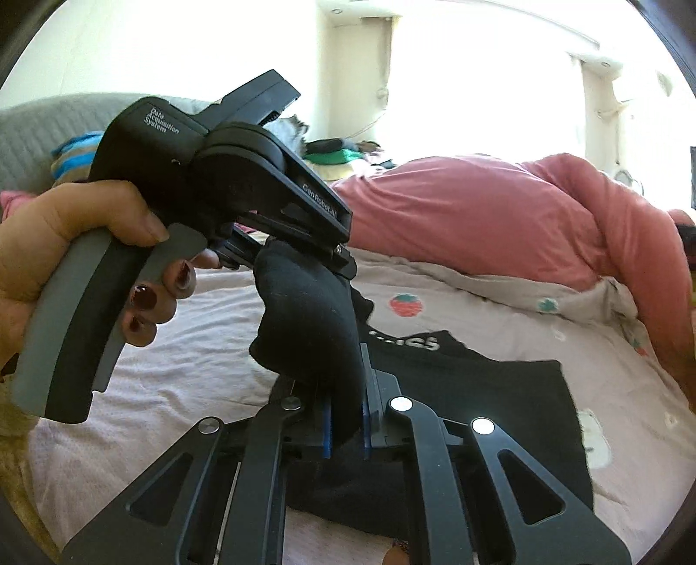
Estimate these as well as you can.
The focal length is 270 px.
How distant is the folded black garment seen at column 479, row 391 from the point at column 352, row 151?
About 202.9 cm
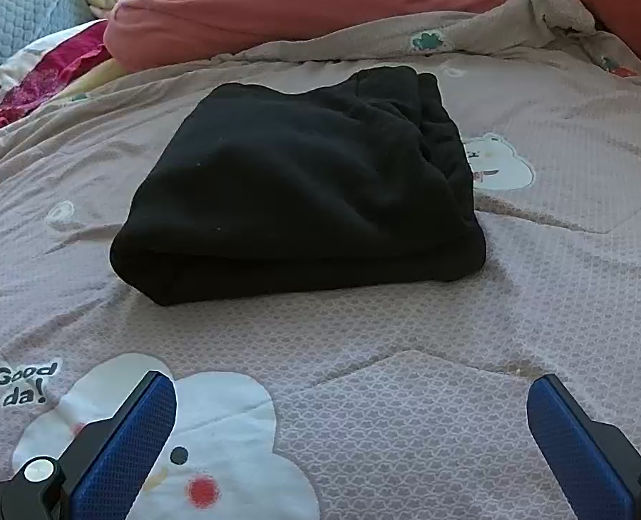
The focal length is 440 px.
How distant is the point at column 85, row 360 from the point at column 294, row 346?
About 11.7 cm
